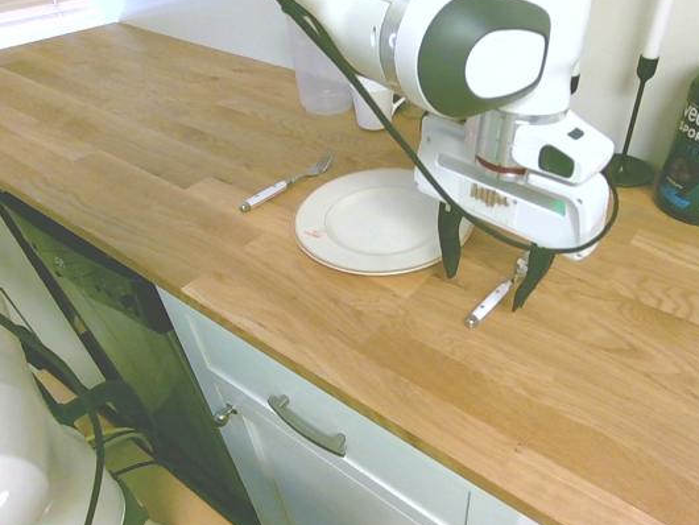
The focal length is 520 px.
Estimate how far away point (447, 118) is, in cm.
37.1
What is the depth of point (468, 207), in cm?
52.4
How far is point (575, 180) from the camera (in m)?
0.421
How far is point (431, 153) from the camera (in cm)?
52.5
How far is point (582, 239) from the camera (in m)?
0.453
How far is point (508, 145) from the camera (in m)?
0.437
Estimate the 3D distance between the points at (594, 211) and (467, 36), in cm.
19.2
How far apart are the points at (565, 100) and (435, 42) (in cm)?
15.0
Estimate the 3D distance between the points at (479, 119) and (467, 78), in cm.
10.2
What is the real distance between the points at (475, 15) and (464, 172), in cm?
19.8
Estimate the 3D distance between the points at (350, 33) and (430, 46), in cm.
9.4
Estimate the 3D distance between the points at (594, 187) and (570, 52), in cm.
11.2
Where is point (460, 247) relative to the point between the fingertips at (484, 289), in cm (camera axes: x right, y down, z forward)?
-2.7, -4.7, 0.0
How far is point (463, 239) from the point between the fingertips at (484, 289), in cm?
6.1
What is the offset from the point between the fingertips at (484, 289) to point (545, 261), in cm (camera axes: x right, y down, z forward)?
5.2, -3.3, -6.9
